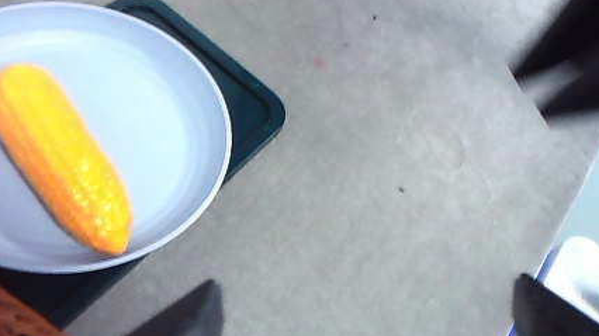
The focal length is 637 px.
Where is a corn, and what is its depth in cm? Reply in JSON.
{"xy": [57, 156], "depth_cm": 39.3}
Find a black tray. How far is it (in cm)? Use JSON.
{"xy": [248, 92], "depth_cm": 51.2}
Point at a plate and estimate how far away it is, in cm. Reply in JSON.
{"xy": [177, 78], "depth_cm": 48.7}
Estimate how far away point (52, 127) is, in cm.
40.2
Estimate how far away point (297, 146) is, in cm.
50.4
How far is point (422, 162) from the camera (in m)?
0.54
